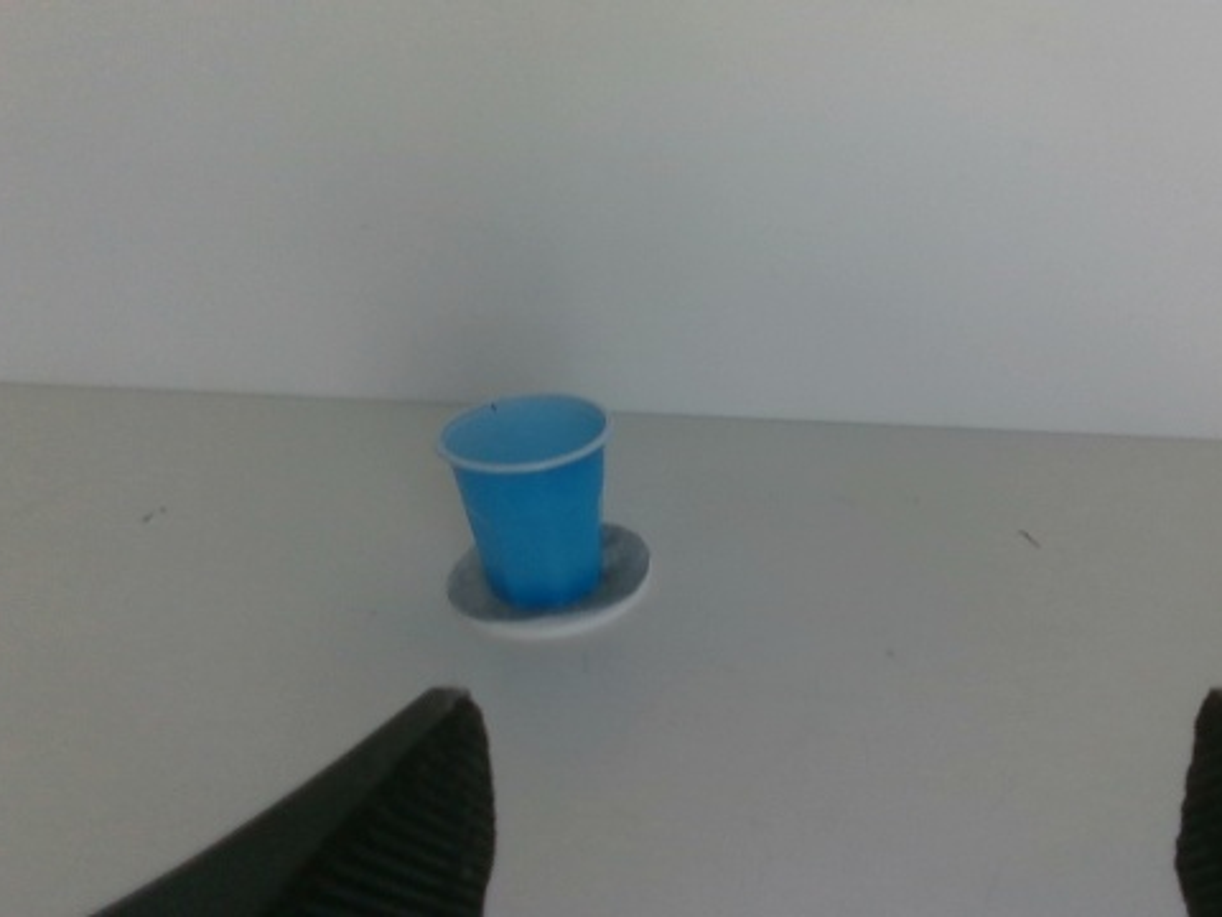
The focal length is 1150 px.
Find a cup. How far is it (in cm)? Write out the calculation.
Position in the image: (520, 444)
Edges: (524, 396), (524, 607)
Apparent size = 607 - 396 = 211 px
Real size: about 9.2 cm
Depth = focal length * real size / apparent size = 1150 * 9.2 / 211 = 50.1 cm
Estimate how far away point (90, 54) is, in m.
0.630
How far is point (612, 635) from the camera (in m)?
0.484
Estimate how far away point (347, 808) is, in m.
0.088
